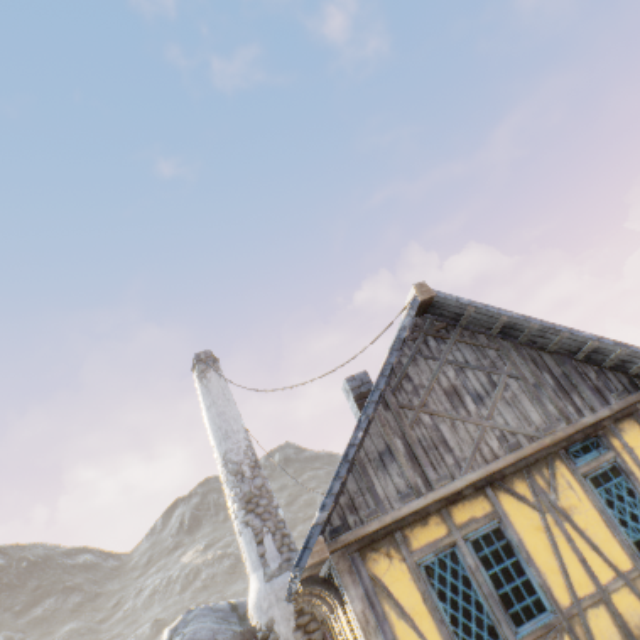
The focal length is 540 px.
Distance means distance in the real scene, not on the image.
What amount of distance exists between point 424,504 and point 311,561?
1.94 metres

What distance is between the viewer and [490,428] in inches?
347

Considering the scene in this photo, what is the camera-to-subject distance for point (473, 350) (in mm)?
9483

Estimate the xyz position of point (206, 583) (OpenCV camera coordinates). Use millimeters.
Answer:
(-16580, 37899, 83812)

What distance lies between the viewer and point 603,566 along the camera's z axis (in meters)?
8.21

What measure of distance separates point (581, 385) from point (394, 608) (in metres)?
4.62

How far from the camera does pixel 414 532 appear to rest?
27.0 feet

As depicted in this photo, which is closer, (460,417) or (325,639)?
(460,417)

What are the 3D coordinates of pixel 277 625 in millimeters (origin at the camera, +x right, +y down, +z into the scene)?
(-850, 6030, 11592)

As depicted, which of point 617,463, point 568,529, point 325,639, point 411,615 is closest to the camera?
point 411,615

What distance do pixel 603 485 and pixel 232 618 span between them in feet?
50.1

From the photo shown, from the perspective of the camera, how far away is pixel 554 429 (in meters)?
8.83

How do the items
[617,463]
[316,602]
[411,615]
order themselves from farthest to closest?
[316,602] > [617,463] > [411,615]

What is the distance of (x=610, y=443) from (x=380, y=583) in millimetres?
4367

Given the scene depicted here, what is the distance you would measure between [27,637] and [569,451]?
96793 mm

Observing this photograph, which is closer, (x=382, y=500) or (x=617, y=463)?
(x=382, y=500)

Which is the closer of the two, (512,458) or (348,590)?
(348,590)

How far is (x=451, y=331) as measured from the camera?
9.64m

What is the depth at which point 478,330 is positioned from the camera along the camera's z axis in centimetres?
964

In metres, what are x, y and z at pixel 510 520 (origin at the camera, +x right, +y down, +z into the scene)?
(2.82, 2.91, 8.41)

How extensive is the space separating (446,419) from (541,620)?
2.83 meters

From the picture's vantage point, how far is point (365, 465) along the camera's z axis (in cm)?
839

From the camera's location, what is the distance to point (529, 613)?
785 centimetres
